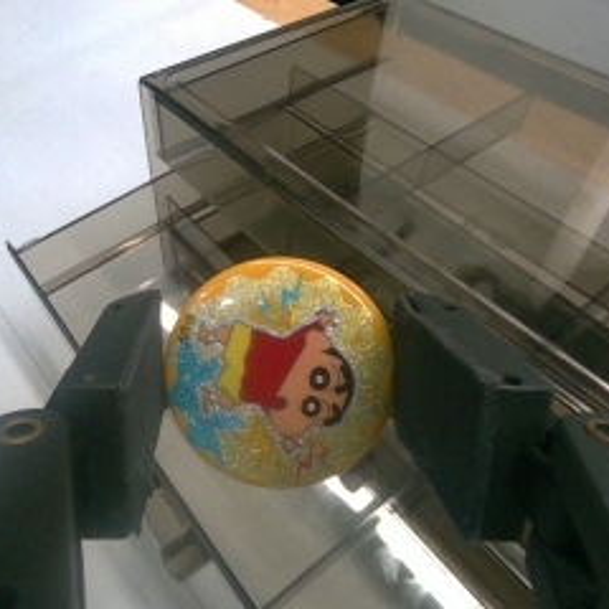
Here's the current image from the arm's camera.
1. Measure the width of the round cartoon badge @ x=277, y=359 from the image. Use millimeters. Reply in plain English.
To grasp the round cartoon badge @ x=277, y=359, the gripper must open about 37 mm.
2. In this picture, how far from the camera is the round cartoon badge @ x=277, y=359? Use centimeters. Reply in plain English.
The distance between the lens and the round cartoon badge @ x=277, y=359 is 8.8 cm.
